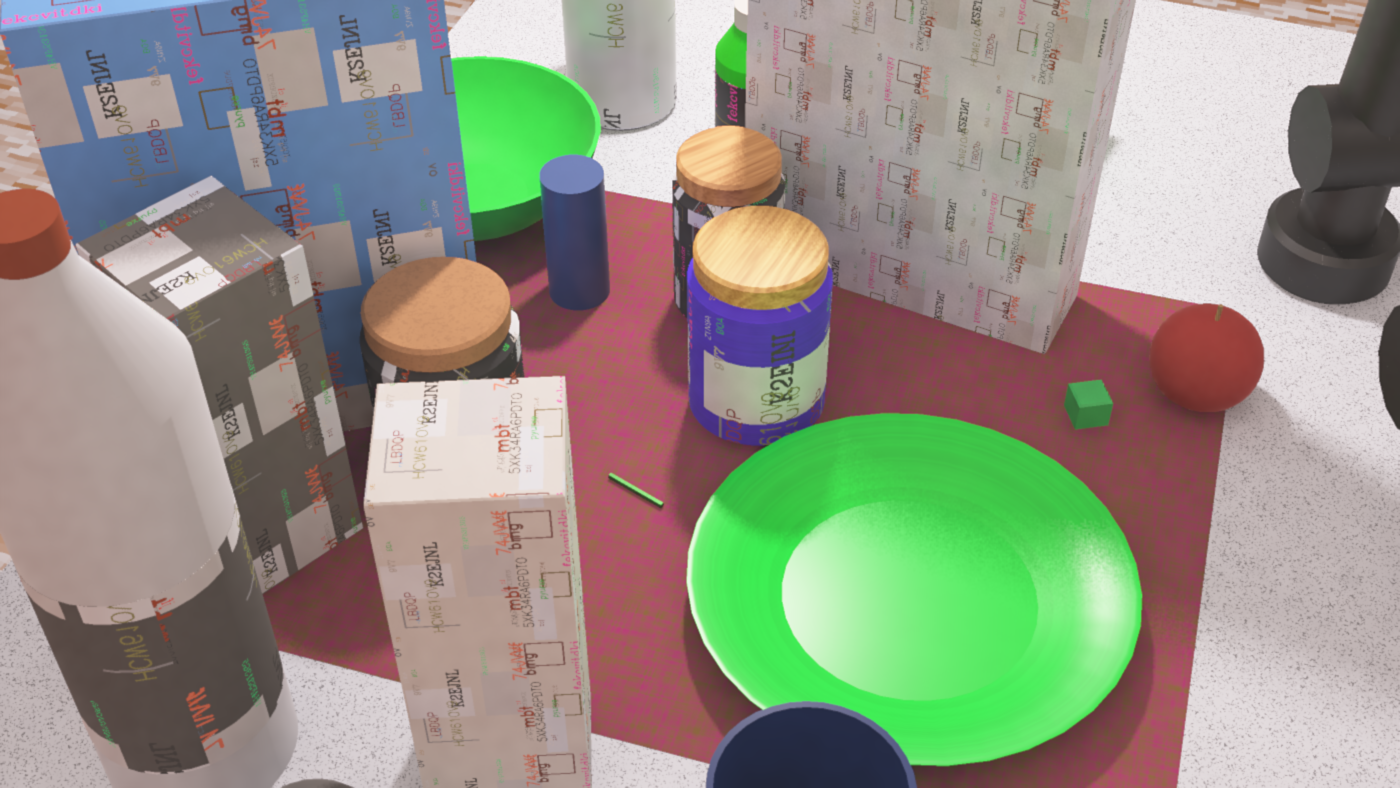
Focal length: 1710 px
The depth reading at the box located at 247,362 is 30.2 inches.
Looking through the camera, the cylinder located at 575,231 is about 38.2 inches away.
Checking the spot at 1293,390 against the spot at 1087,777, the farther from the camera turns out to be the spot at 1293,390.
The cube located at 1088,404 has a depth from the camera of 36.5 inches.
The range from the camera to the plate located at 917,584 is 33.7 inches.
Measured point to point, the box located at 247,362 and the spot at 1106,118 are 18.3 inches apart.
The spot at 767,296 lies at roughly 33.6 inches from the camera.
